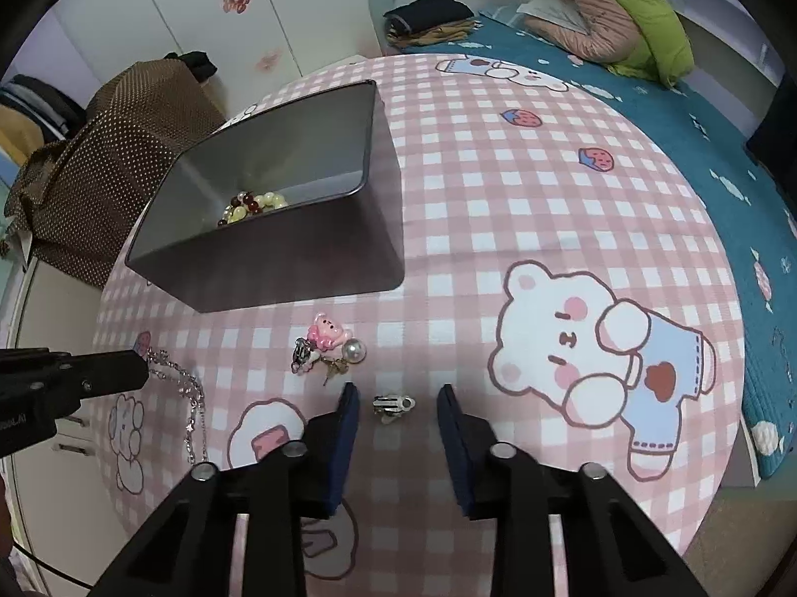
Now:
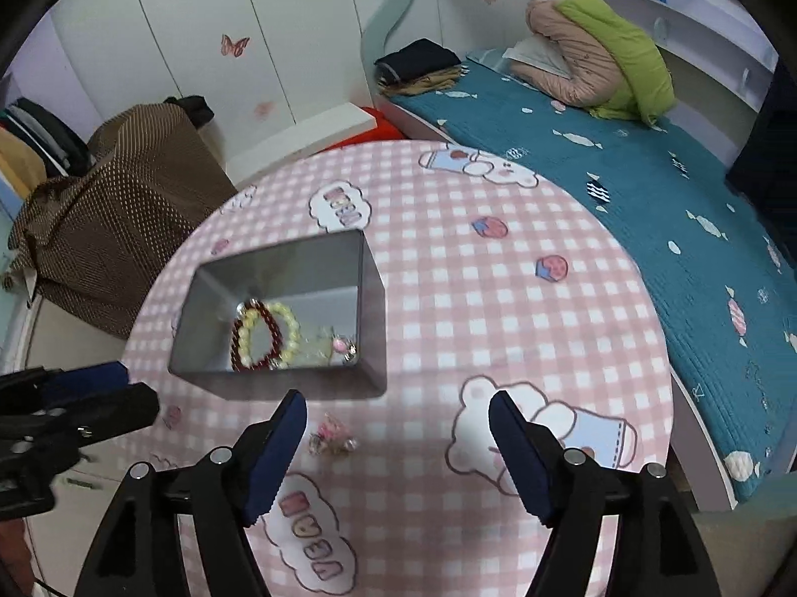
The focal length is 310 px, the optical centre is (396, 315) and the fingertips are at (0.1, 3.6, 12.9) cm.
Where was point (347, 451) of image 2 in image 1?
[347, 362]
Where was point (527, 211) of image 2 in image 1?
[560, 108]
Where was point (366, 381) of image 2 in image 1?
[376, 256]
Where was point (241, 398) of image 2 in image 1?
[219, 308]
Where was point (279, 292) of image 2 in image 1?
[272, 188]
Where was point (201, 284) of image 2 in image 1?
[181, 174]
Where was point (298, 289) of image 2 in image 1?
[295, 181]
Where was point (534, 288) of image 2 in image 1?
[580, 174]
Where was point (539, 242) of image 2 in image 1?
[578, 135]
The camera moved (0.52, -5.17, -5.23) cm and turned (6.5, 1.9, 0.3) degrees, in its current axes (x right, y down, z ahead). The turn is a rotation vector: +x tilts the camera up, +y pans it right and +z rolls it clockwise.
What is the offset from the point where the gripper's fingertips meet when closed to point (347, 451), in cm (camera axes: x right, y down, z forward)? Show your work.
Same point in image 1: (347, 362)
Lens distortion: too large to triangulate
Depth: about 19.1 cm
Right of the camera: about -3.3 cm
Down from the camera: about 9.0 cm
Offset = (right, down, depth) - fingertips = (-3.3, 9.0, 19.1) - (0.1, 3.6, 12.9) = (-3.4, 5.4, 6.2) cm
Between the fingers? no
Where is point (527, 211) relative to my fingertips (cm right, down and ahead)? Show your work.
Same point in image 1: (560, 108)
Lens distortion: too large to triangulate
Depth: about 26.3 cm
Right of the camera: about 12.4 cm
Down from the camera: about -9.9 cm
Offset = (right, down, depth) - fingertips = (12.4, -9.9, 26.3) - (0.1, 3.6, 12.9) = (12.3, -13.5, 13.4) cm
Between the fingers? no
